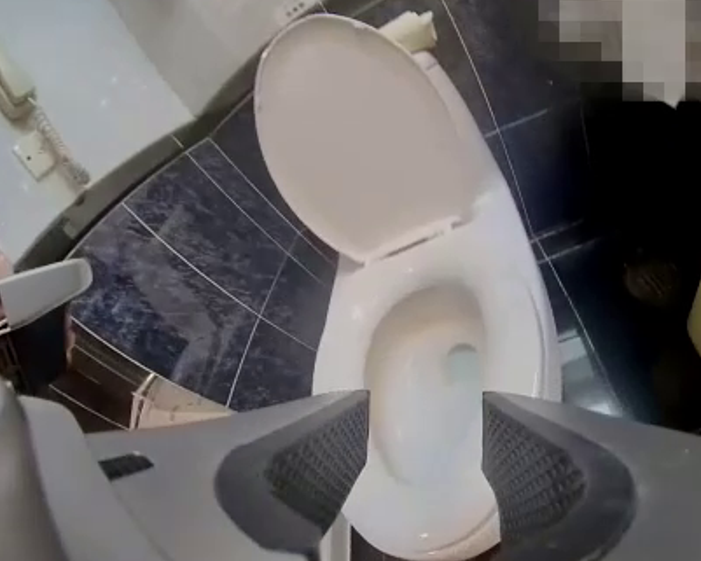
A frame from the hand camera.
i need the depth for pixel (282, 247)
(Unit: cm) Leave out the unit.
83.9
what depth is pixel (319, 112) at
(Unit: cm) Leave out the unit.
42.3
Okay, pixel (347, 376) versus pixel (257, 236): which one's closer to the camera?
pixel (347, 376)
